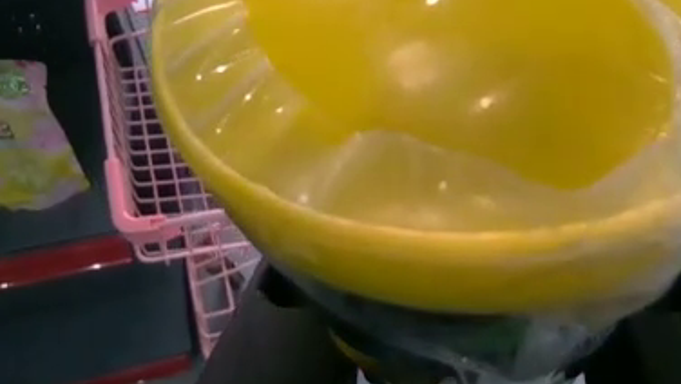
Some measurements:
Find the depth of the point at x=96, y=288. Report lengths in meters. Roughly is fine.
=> 1.13 meters
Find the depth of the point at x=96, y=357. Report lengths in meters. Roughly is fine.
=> 1.09 meters
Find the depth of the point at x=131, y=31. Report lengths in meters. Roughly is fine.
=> 0.72 meters
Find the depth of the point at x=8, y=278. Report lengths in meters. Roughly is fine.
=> 0.76 meters
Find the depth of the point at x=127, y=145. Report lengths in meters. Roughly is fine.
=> 0.64 meters
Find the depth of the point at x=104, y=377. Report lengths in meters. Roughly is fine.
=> 1.09 meters
